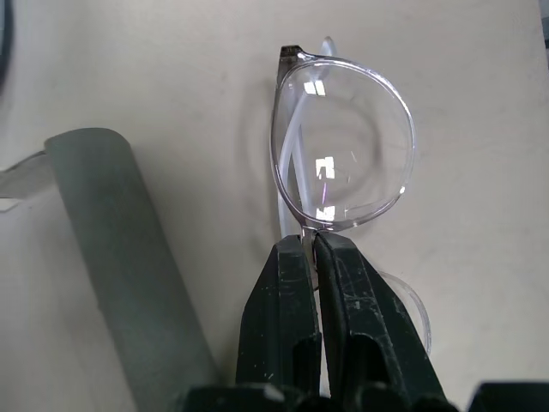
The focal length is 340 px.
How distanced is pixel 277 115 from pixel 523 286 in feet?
0.38

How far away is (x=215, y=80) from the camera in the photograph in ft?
0.48

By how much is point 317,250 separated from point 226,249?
0.05m

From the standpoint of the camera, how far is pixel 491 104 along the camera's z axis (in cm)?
12.7

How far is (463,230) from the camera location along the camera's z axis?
0.427 feet

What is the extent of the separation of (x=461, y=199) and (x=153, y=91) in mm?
137

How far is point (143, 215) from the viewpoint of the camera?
133 mm

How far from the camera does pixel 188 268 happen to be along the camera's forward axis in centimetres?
13.4

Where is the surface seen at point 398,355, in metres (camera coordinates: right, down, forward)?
(0.022, 0.026, 0.059)

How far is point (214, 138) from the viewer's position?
0.469ft

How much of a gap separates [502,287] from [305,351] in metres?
0.10

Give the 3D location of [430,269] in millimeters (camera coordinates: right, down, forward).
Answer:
(61, 24, 132)

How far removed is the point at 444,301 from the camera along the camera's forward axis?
0.13m

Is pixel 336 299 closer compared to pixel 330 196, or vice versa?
pixel 336 299

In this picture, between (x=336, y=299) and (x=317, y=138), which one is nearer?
(x=336, y=299)

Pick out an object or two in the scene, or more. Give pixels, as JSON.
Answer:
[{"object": "glasses", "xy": [343, 164]}]

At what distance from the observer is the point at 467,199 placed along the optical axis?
0.422 feet
